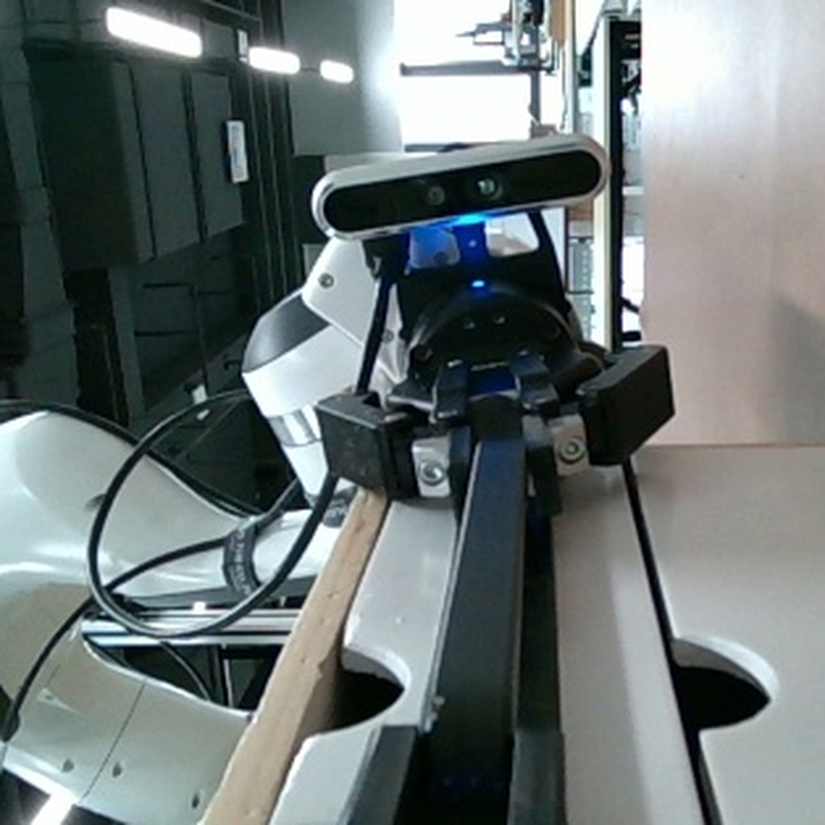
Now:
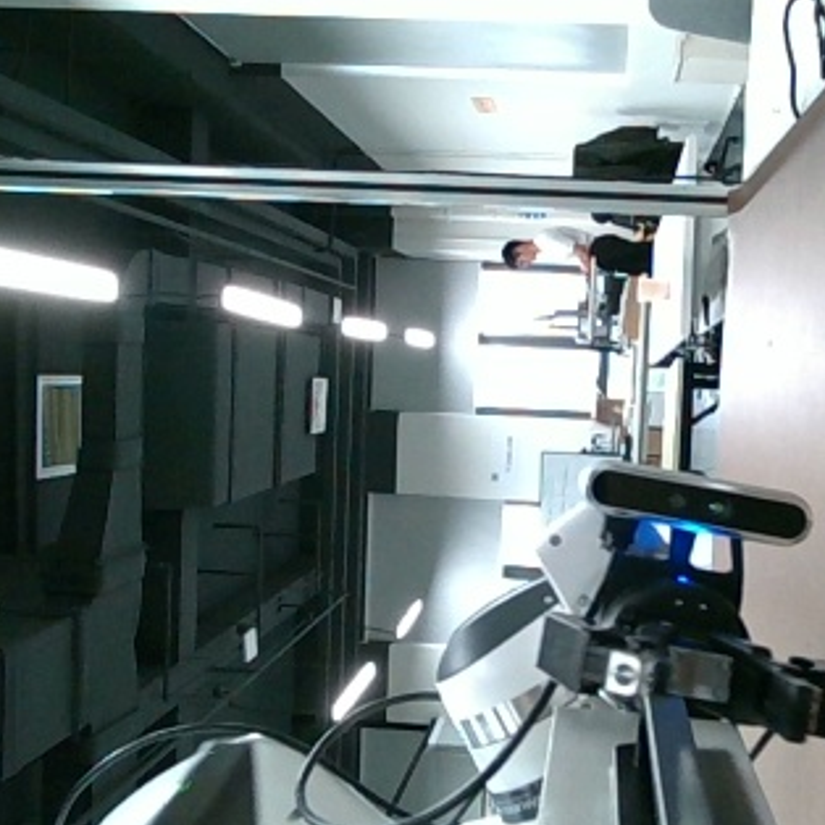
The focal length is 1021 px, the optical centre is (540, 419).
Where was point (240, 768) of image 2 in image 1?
on the gripper
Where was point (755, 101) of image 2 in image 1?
out of view
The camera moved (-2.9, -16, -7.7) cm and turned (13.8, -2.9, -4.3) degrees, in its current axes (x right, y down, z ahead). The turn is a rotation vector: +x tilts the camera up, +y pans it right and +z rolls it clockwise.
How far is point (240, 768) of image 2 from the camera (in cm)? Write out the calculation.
Match in image 1: it moves with the camera, so can't triangulate
Depth ≈ 14.8 cm
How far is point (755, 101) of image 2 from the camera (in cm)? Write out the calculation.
Match in image 1: out of view, so can't triangulate
Depth ≈ 130.4 cm
